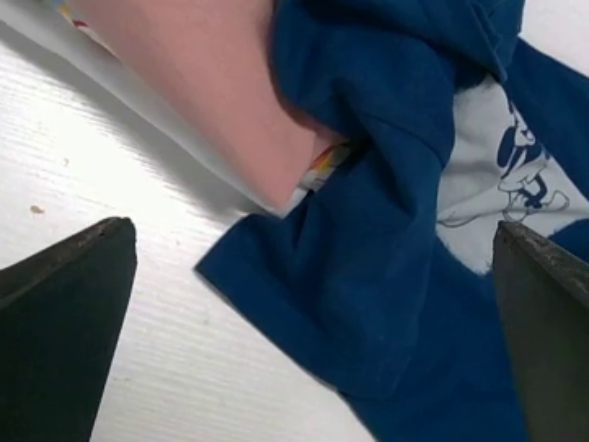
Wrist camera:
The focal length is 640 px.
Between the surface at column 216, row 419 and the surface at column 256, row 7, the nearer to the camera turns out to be the surface at column 256, row 7.
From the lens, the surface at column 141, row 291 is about 36.6 cm away.
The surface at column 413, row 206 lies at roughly 31.8 cm from the camera.
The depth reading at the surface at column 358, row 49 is 29.9 cm.
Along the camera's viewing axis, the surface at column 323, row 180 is 35.2 cm out.
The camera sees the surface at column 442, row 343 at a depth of 42.0 cm.
